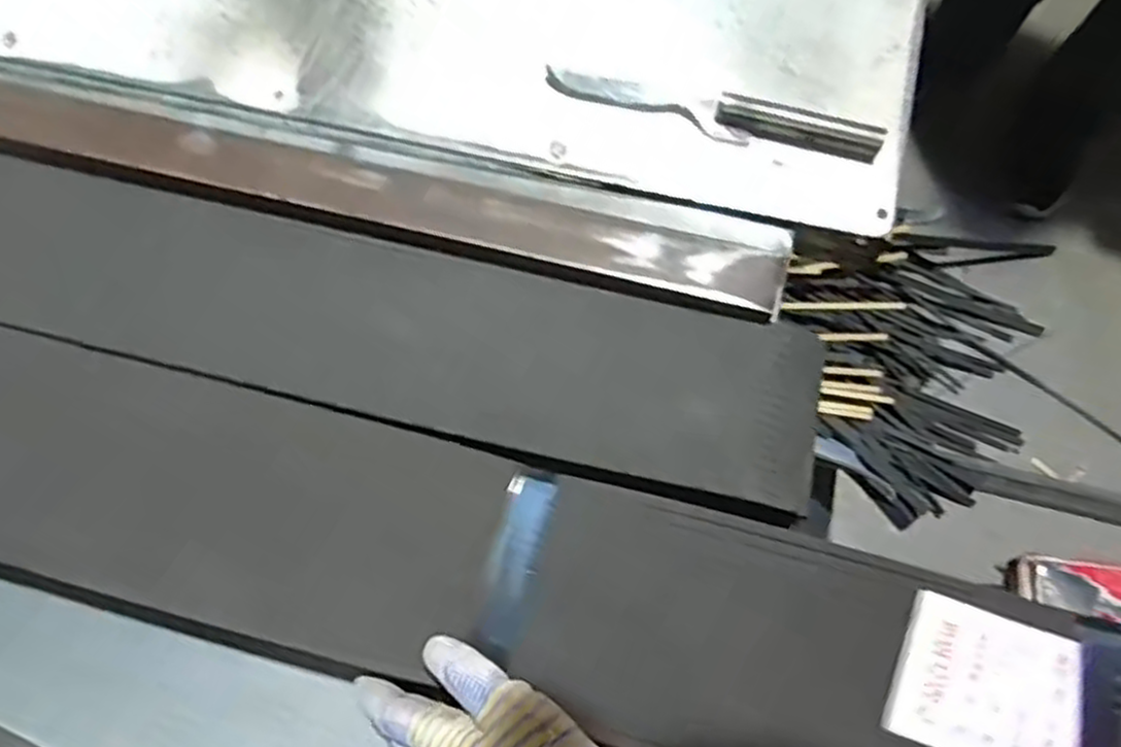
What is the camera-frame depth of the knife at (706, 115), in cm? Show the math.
Opposite edges: (545, 80), (881, 149)
Physical size across the line of sight ≈ 24.9 cm
Size in the image = √((881 − 545)² + (149 − 80)²) = 343 px
Focal length ≈ 770 px
Distance = focal length × physical size ÷ size in the image = 770 × 24.9 ÷ 343 = 55.9 cm
